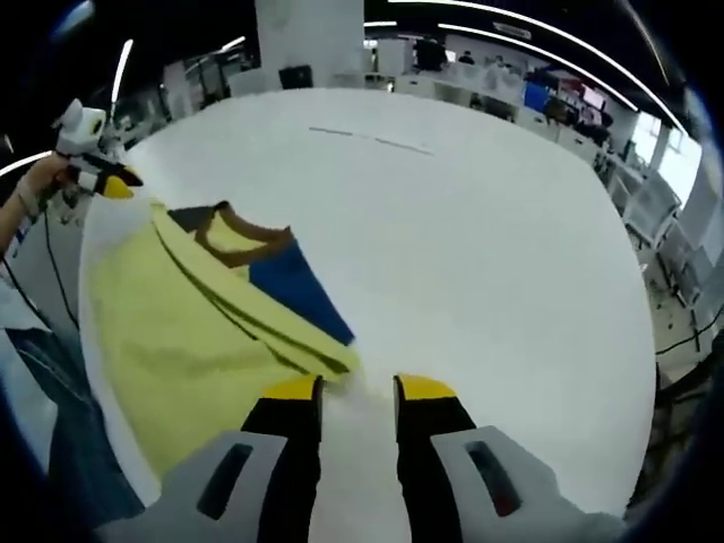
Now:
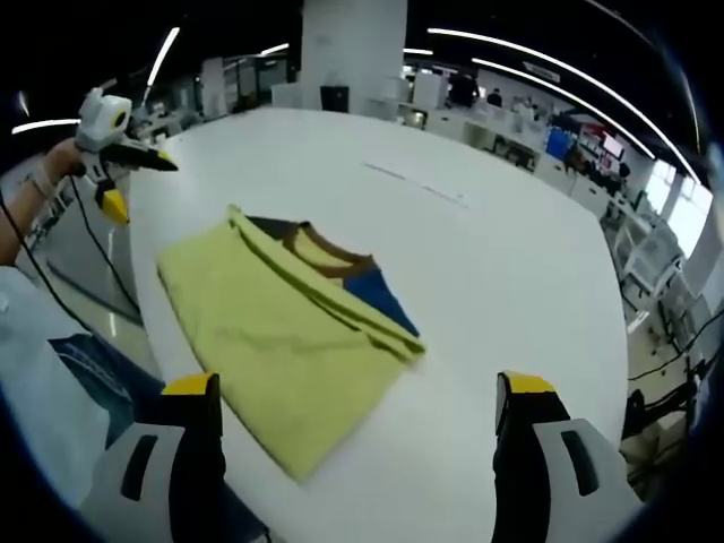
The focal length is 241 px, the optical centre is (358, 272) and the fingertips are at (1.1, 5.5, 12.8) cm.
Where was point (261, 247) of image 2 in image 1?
[169, 244]
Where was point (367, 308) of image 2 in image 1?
[269, 305]
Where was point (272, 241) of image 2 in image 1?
[183, 234]
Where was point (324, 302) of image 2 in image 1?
[221, 304]
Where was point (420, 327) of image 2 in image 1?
[353, 325]
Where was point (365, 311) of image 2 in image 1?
[263, 313]
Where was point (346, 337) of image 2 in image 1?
[244, 350]
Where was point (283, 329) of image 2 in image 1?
[182, 342]
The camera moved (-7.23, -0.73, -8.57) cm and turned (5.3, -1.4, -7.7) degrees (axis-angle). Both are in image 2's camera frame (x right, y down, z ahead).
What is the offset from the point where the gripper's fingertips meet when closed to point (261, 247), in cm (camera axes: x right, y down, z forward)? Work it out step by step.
Match in image 1: (169, 244)
Lens distortion: too large to triangulate
Estimated depth ≈ 30.3 cm
Right of the camera ≈ -12.9 cm
Down from the camera ≈ -3.3 cm
Offset = (right, down, depth) - fingertips = (-12.9, -3.3, 30.3) - (1.1, 5.5, 12.8) = (-14.0, -8.8, 17.5) cm
Would closing now pinch that exact spot? no
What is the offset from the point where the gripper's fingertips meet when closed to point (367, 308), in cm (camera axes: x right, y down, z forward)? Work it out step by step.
Match in image 1: (269, 305)
Lens distortion: small
Without the rotation = (269, 305) rotated by (-5.3, 1.4, 7.7) degrees = (269, 316)
Disparity in x = 269 - 367 = -98 px
Pixels from centre = 269 - 358 = -89 px
Depth = (focal length × move right - pixels from centre × move ahead) / disparity = (241 × (-7.23) - (-89) × (-8.57)) / (-98) = (-1742.43 - 762.73) / (-98) = -2505.16 / (-98) = 25.6 cm
Right of the camera = (x - centre x) × depth / focal length = (367 - 358) × 25.6 / 241 = 1.0 cm
Down from the camera = (y - centre y) × depth / focal length = (308 - 272) × 25.6 / 241 = 3.8 cm
Offset = (right, down, depth) - fingertips = (1.0, 3.8, 25.6) - (1.1, 5.5, 12.8) = (-0.1, -1.7, 12.8) cm
Would closing now pinch that exact spot? no
